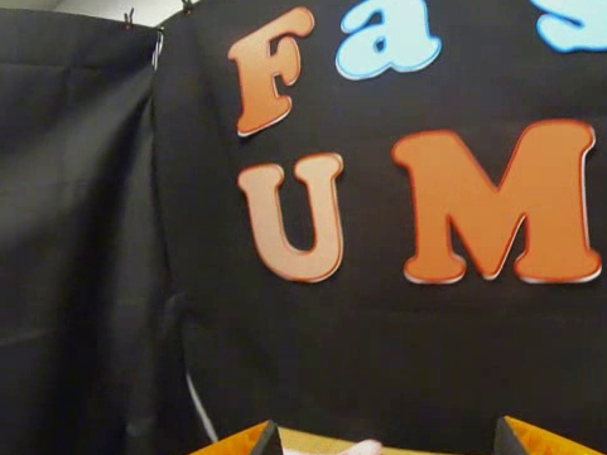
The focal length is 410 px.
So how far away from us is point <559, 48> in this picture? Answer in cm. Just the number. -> 59.2
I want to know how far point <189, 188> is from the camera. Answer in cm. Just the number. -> 116.4
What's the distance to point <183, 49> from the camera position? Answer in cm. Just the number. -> 119.0
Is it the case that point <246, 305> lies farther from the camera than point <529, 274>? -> Yes.
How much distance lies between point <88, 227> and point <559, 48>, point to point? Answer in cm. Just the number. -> 116.8
